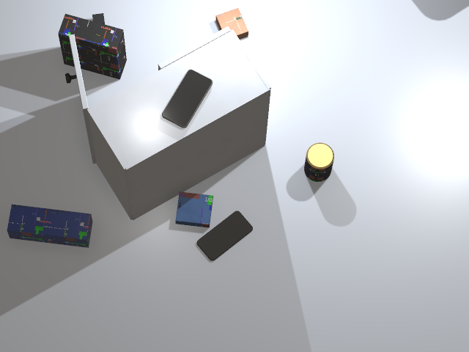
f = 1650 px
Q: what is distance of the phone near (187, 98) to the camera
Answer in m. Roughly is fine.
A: approximately 4.1 m
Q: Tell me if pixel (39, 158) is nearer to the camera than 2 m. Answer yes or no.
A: no
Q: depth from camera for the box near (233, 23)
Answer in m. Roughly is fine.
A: approximately 4.6 m
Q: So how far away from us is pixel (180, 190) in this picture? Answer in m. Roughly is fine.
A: approximately 4.4 m
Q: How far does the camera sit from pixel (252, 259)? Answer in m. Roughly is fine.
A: approximately 4.4 m
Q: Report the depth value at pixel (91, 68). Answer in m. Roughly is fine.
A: approximately 4.5 m
